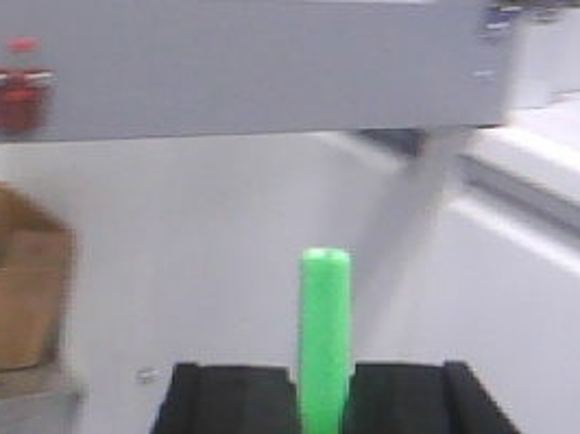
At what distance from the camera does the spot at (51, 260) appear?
about 146.3cm
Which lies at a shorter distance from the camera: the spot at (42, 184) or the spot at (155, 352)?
the spot at (155, 352)
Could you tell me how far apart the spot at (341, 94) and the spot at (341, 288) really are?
about 66.3cm
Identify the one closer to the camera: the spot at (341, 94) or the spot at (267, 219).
the spot at (341, 94)
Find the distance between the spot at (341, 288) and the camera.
about 11.3cm
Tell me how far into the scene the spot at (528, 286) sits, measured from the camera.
about 81.8cm
